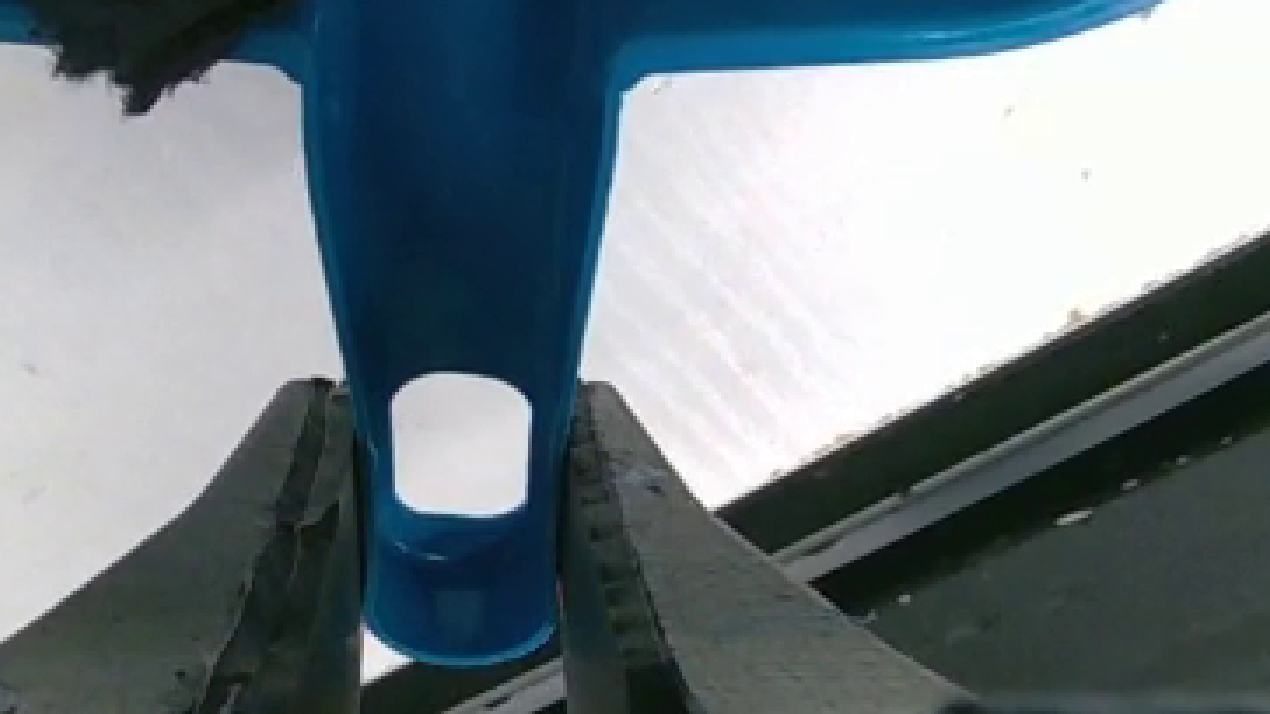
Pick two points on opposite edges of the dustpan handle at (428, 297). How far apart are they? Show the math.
True size ≈ 2.0 cm
Opposite edges: (334, 310), (590, 276)
Size in the image = √((590 - 334)² + (310 - 276)²) = 258 px
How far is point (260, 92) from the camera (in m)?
0.192
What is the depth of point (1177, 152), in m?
0.197
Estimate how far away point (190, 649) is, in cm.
8.1
